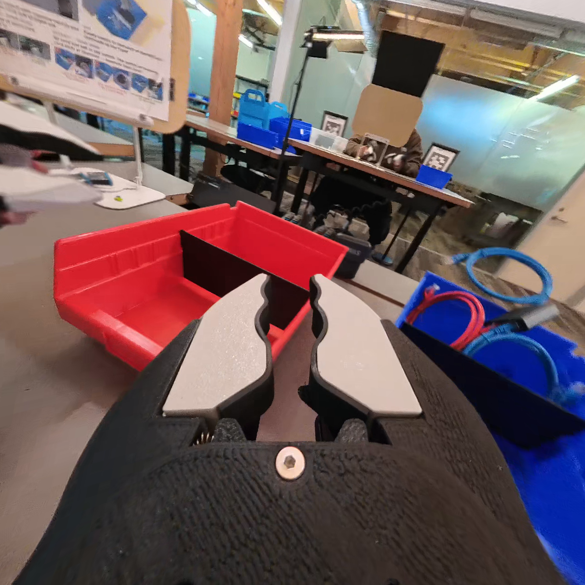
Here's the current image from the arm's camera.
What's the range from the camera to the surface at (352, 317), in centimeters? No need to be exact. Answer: Depth: 10 centimeters.
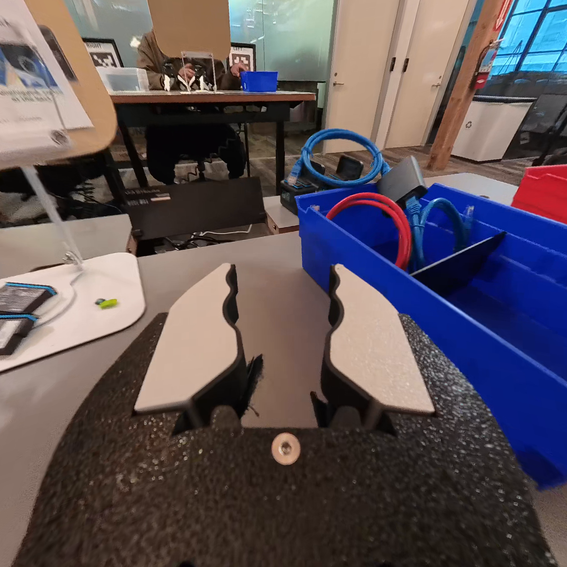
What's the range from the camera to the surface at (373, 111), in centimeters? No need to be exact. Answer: Depth: 385 centimeters.
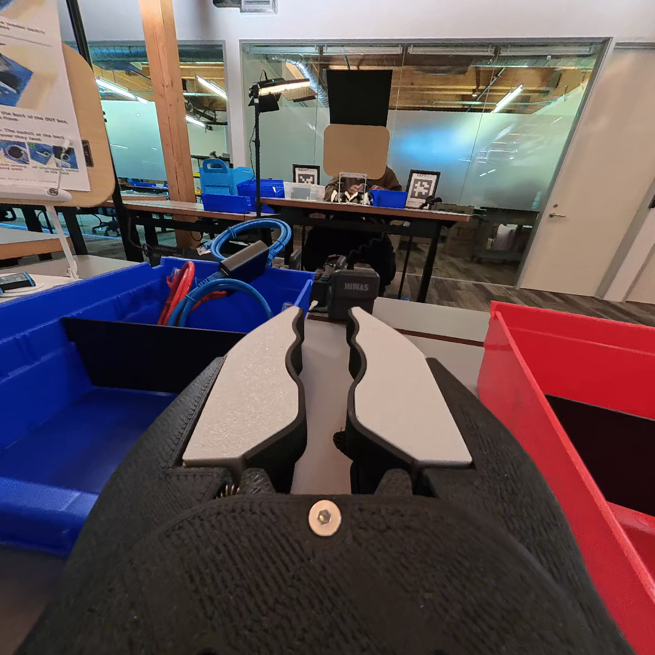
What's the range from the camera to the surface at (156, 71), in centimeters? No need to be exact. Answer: Depth: 224 centimeters.
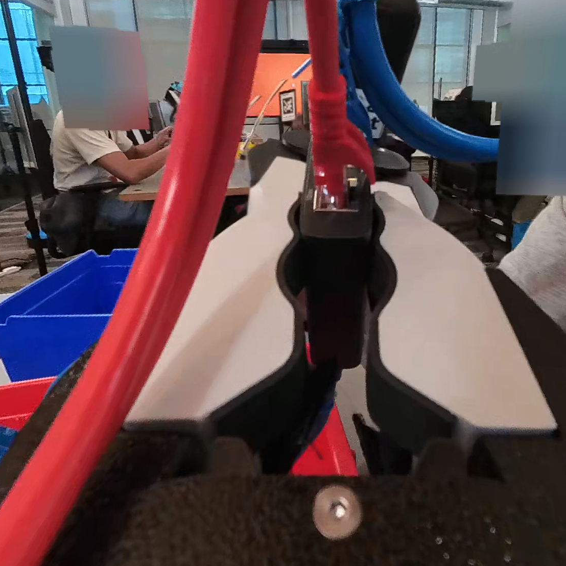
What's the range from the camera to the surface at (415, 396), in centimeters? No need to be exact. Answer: Depth: 7 centimeters.
